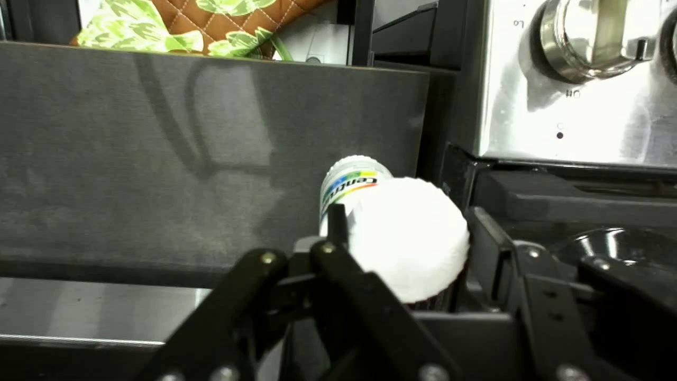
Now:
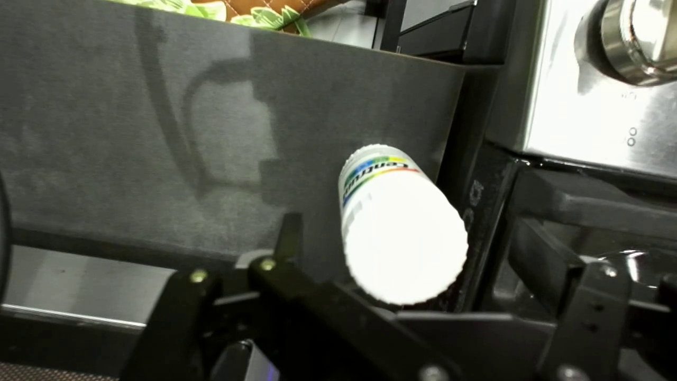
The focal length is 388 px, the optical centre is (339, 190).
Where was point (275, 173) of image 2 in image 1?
[264, 189]
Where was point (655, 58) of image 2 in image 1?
[589, 59]
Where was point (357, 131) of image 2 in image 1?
[335, 143]
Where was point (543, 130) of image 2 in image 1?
[496, 135]
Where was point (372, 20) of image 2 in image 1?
[345, 28]
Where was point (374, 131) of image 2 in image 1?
[350, 142]
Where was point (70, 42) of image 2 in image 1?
[60, 90]
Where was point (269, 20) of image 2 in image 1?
[244, 42]
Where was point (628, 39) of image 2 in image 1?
[562, 44]
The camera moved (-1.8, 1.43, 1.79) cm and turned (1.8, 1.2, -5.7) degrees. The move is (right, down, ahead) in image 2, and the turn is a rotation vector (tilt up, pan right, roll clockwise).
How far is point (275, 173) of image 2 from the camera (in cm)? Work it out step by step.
Same point in image 1: (264, 189)
Lens distortion: small
With the camera's turn undone = (264, 189) rotated by (-1.8, -1.2, 5.7) degrees = (255, 193)
Shift in x = 255 - 275 = -20 px
Pixels from centre = 255 - 339 = -84 px
Depth = (focal length * move right - pixels from centre * move ahead) / shift = (388 * (-1.8) - (-84) * 1.79) / (-20) = (-698.4 - (-150.36)) / (-20) = -548.04 / (-20) = 27.4 cm
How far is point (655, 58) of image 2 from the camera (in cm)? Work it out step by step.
Same point in image 1: (589, 59)
Lens distortion: small
With the camera's turn undone = (589, 59) rotated by (-1.8, -1.2, 5.7) degrees = (586, 98)
Shift in x = 586 - 655 = -69 px
Pixels from centre = 586 - 339 = 247 px
Depth = (focal length * move right - pixels from centre * move ahead) / shift = (388 * (-1.8) - 247 * 1.79) / (-69) = (-698.4 - 442.13) / (-69) = -1140.53 / (-69) = 16.5 cm
